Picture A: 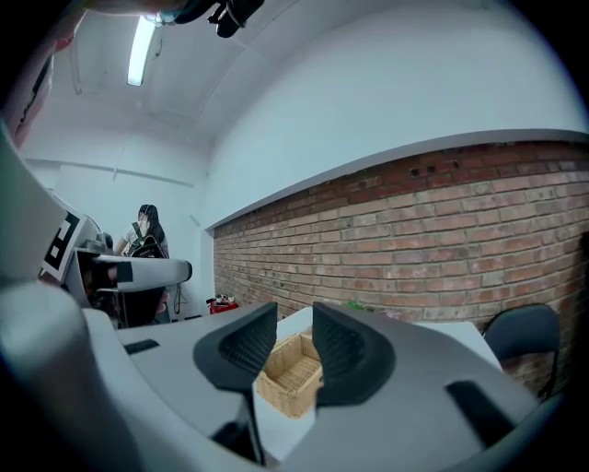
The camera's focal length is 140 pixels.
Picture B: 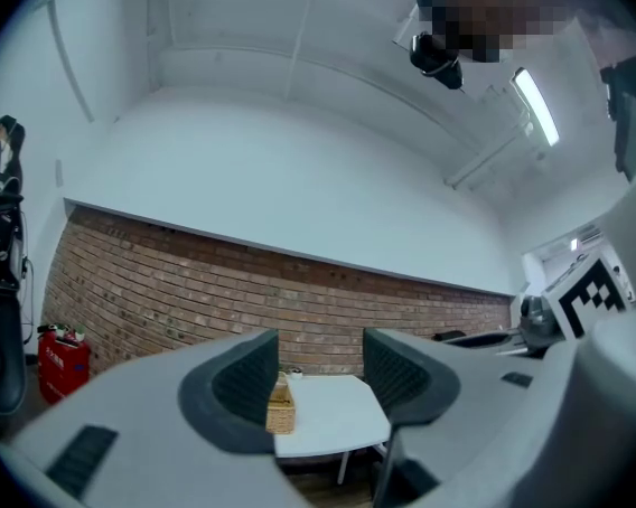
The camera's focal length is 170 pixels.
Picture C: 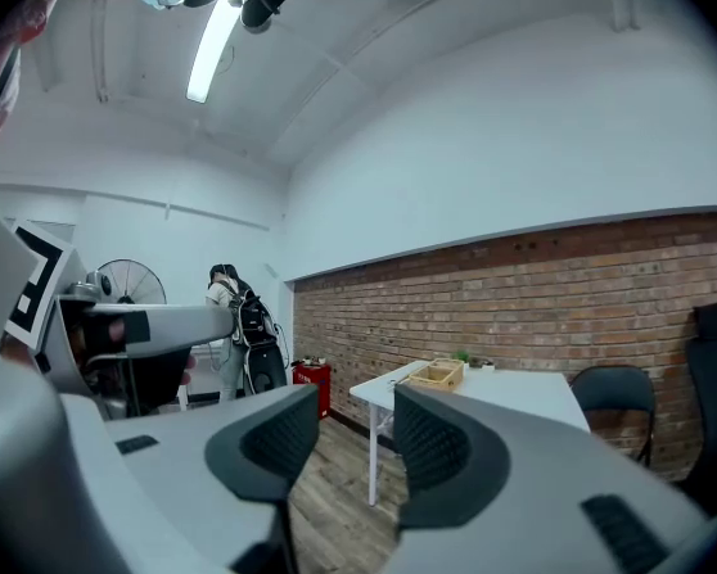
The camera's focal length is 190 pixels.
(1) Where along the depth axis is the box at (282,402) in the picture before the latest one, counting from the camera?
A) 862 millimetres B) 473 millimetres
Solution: B
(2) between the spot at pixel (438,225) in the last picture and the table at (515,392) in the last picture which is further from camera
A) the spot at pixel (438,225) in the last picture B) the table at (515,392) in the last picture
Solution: A
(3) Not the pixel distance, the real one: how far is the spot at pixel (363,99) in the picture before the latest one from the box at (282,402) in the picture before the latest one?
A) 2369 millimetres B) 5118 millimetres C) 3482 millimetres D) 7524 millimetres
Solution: A
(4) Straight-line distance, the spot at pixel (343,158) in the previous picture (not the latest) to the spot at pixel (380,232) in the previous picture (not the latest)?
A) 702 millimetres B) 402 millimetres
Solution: A
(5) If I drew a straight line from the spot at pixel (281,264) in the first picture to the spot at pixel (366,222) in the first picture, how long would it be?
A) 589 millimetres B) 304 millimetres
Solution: A
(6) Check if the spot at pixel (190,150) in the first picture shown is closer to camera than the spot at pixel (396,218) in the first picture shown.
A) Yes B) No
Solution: B
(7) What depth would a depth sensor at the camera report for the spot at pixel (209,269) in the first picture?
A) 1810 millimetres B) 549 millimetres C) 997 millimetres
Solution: A
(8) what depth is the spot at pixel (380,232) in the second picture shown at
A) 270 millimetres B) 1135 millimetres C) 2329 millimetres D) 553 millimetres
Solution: B
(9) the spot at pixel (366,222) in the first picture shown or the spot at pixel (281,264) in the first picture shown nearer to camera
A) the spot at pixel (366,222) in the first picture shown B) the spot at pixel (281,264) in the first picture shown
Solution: A
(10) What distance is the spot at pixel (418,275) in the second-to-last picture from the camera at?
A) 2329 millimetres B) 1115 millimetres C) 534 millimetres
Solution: B
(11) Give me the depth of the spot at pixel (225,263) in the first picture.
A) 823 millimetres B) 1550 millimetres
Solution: B
